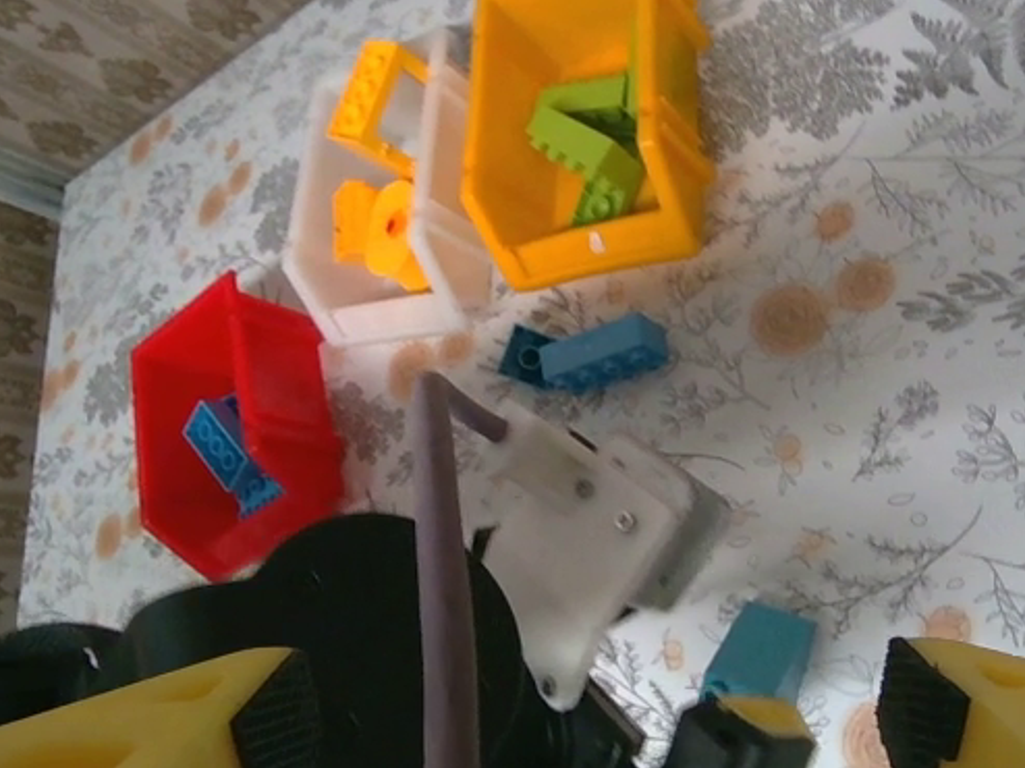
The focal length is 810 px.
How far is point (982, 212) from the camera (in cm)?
37.5
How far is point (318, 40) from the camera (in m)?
0.706
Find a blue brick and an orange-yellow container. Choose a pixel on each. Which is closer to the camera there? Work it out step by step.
Blue brick: pixel (629, 347), depth: about 42.2 cm
Orange-yellow container: pixel (602, 5), depth: about 48.0 cm
Depths: 42.2 < 48.0
Closer to the camera: blue brick
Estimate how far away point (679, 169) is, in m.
0.417
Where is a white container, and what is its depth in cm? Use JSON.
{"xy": [357, 310], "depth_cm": 52.2}
